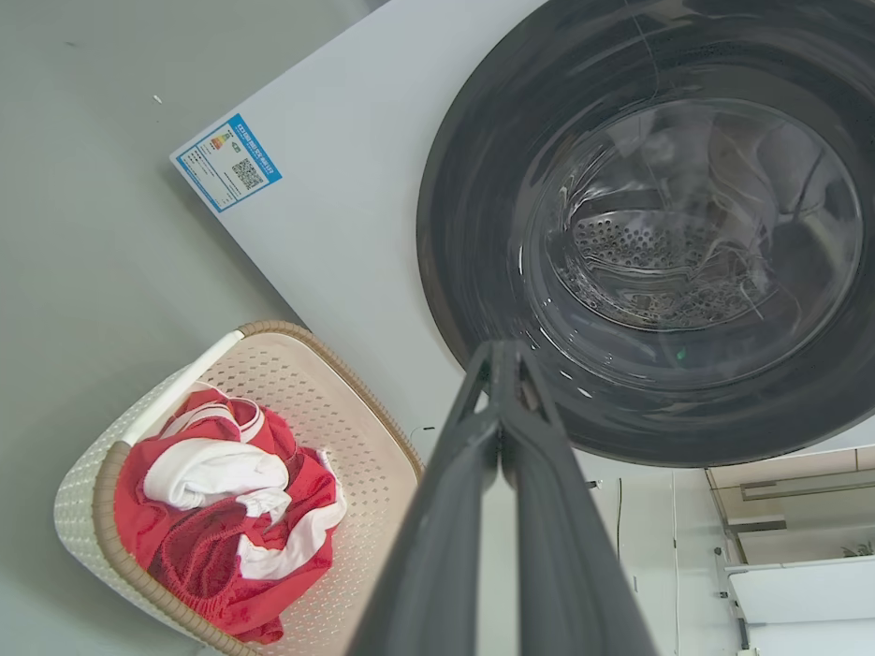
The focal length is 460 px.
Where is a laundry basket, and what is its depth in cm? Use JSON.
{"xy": [272, 367], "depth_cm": 44.9}
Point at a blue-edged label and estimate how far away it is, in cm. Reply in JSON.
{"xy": [226, 163], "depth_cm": 45.4}
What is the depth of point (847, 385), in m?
0.435
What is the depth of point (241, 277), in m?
0.551
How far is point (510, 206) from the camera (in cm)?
42.4
